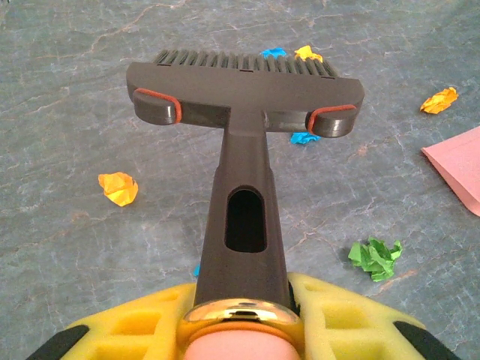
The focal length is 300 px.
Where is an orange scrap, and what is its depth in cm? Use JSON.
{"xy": [118, 187], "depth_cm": 34.7}
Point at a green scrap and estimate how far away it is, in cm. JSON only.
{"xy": [375, 257], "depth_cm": 32.0}
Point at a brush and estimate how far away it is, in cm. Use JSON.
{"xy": [244, 90], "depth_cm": 16.1}
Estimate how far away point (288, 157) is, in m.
0.40
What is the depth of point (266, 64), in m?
0.20
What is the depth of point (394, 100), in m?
0.46
